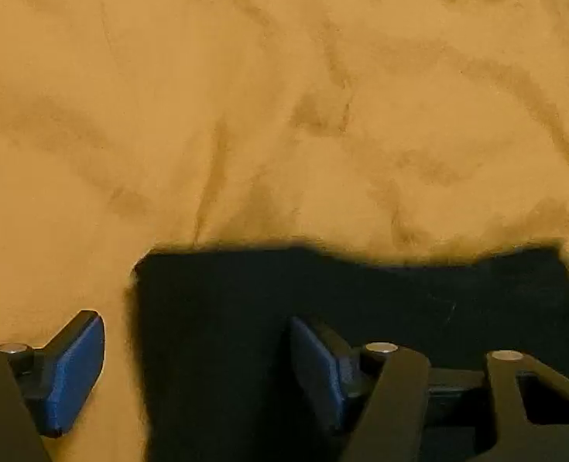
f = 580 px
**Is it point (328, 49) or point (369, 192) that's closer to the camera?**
Point (369, 192)

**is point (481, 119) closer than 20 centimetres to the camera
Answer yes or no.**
No

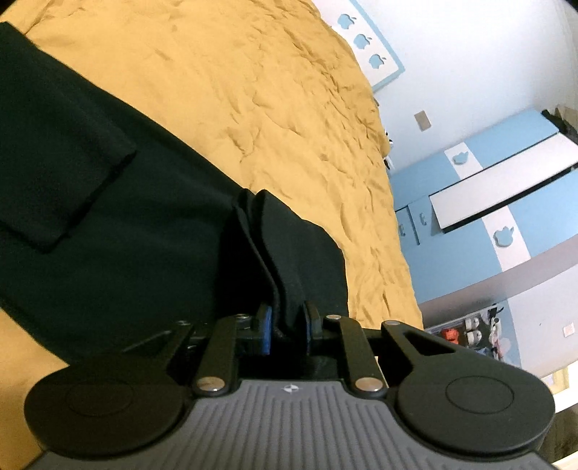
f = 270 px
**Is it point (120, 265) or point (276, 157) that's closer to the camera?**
Point (120, 265)

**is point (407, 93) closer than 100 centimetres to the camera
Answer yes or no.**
No

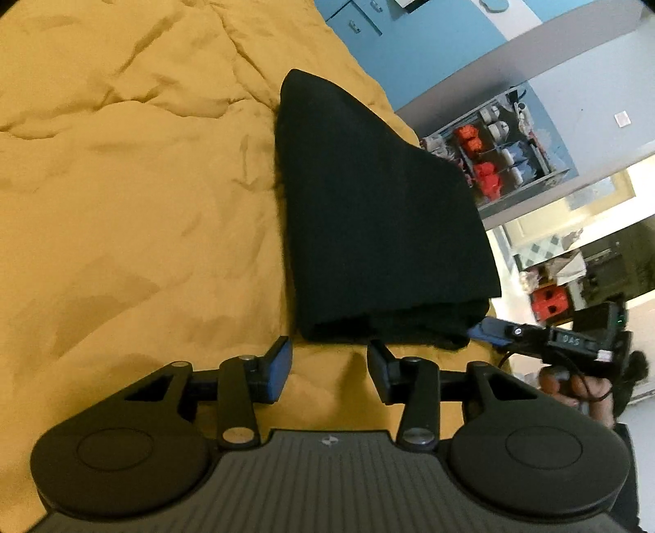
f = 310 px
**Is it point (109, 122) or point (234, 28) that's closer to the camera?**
Point (109, 122)

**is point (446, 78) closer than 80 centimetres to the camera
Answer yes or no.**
No

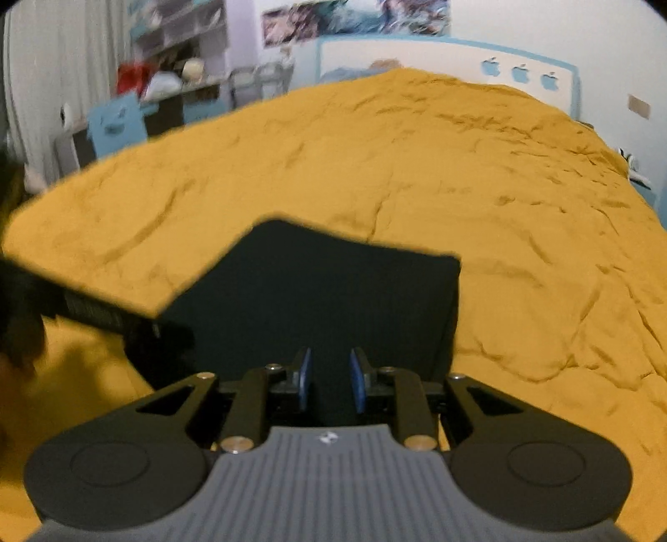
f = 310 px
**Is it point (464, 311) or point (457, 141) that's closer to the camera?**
Point (464, 311)

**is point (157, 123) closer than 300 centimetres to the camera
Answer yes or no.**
Yes

